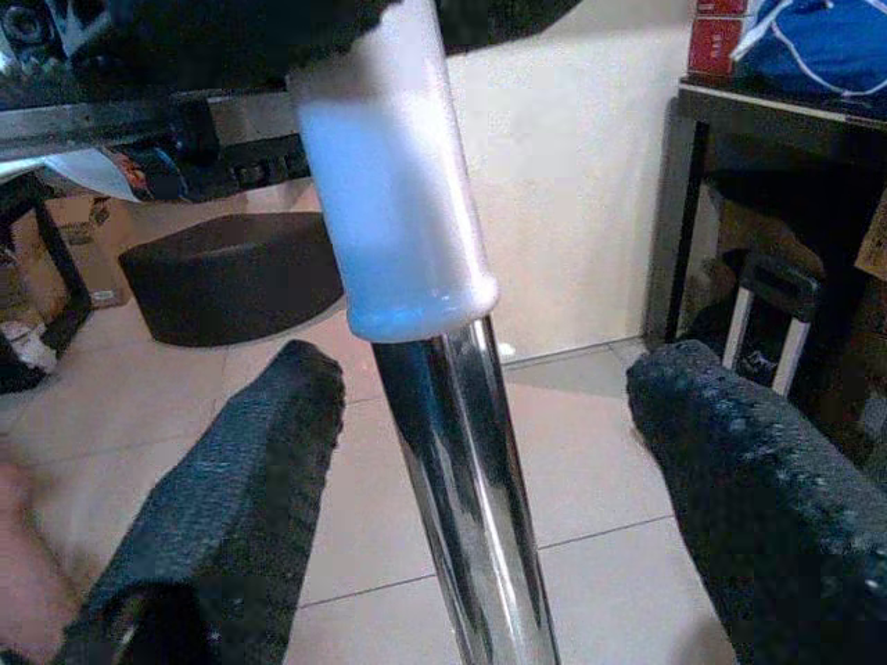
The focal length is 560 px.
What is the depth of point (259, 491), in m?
0.07
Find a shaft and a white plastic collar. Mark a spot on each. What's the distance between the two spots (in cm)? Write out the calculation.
Shaft: at (464, 459), depth ≈ 10.5 cm
White plastic collar: at (394, 208), depth ≈ 8.1 cm
Gap across the image ≈ 4.4 cm
Depth gap = 10.5 − 8.1 = 2.4 cm
Distance = √(gap across the image² + depth gap²) = √(4.4² + 2.4²) = 5.0 cm
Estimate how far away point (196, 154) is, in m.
0.10
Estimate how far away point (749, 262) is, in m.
0.93
